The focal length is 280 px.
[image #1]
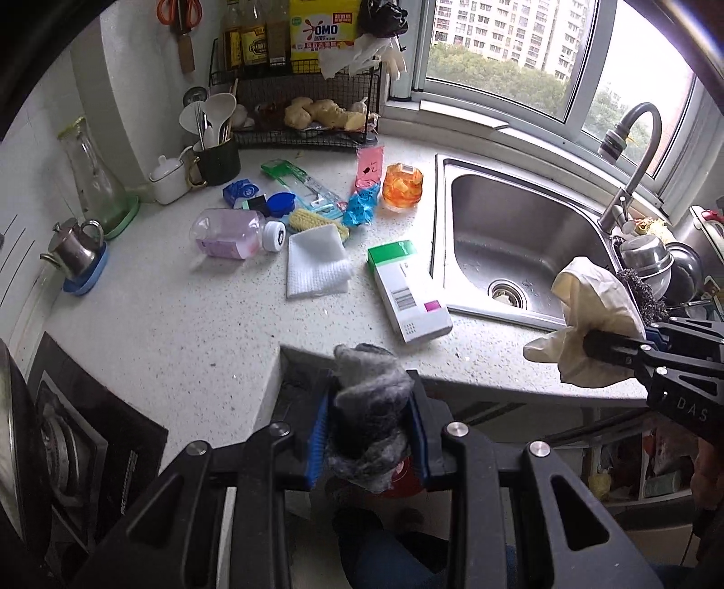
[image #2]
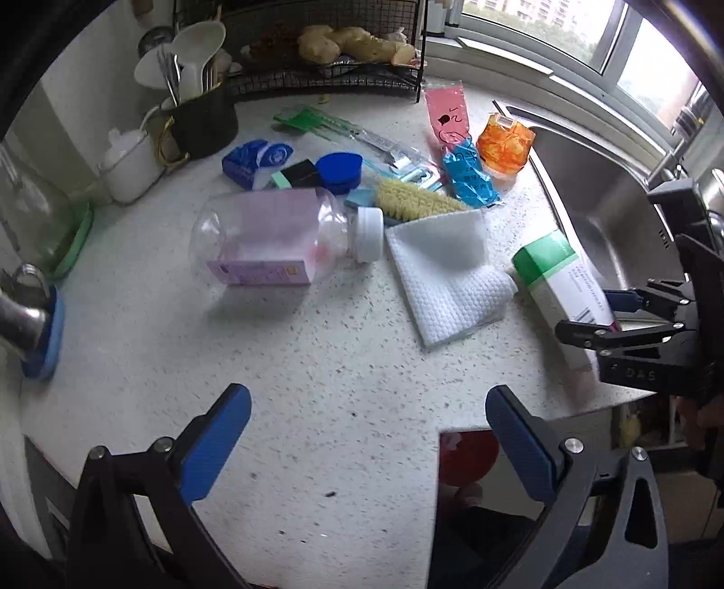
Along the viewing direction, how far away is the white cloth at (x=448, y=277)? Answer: Roughly 192 mm
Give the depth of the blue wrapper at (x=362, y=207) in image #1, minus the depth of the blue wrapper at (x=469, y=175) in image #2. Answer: 136 mm
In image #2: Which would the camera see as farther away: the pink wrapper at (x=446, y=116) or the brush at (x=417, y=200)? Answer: The pink wrapper
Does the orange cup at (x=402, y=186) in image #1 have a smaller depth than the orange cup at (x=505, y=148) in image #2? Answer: No
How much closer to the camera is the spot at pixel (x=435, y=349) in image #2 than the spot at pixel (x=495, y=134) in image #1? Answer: 325 mm
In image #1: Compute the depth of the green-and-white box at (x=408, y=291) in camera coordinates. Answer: Roughly 292 mm
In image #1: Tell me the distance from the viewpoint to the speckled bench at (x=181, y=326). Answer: Roughly 281 mm
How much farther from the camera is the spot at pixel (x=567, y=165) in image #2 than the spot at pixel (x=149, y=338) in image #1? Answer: 119 mm
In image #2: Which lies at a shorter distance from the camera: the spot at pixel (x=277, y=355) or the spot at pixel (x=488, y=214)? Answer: The spot at pixel (x=277, y=355)
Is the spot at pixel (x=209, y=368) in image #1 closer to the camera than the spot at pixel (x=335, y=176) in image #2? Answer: No
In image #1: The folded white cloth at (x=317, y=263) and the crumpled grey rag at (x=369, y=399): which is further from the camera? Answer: The folded white cloth
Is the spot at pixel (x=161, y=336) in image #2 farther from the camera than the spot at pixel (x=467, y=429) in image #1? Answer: Yes
